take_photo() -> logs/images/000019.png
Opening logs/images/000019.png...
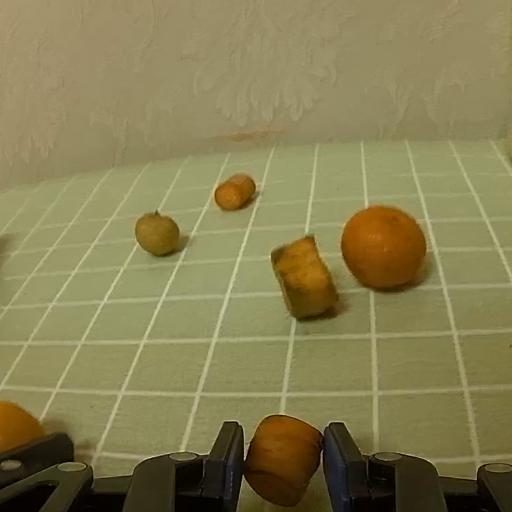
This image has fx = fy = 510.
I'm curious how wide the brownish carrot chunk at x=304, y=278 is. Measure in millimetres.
23 millimeters

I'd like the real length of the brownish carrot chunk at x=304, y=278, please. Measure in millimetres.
37 millimeters

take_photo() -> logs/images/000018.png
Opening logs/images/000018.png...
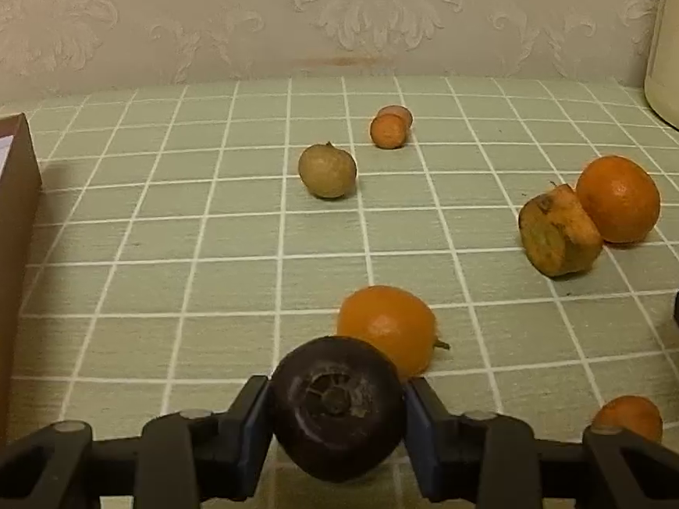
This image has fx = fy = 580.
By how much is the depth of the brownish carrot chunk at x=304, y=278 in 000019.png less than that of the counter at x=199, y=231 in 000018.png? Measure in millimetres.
39 millimeters

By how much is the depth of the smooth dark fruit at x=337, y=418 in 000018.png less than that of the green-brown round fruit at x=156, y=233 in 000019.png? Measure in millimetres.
162 millimeters

